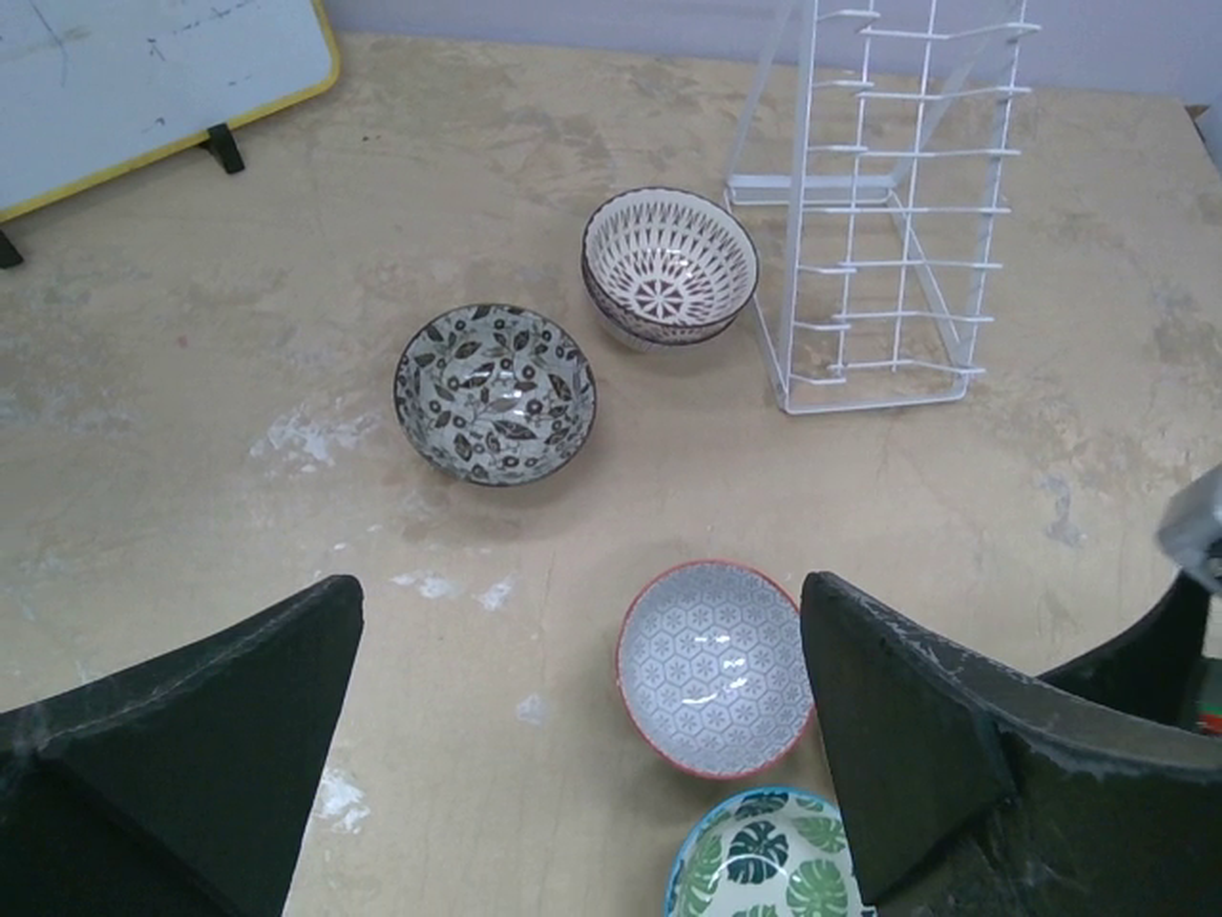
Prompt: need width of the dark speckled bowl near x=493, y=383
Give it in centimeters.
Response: 11.6cm

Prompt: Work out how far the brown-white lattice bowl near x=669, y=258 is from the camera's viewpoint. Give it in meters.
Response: 0.522m

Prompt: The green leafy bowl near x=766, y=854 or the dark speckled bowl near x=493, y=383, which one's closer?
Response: The green leafy bowl

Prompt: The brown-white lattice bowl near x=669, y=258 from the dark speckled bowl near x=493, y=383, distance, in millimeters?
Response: 153mm

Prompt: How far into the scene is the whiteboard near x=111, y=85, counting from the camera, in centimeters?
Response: 44.7cm

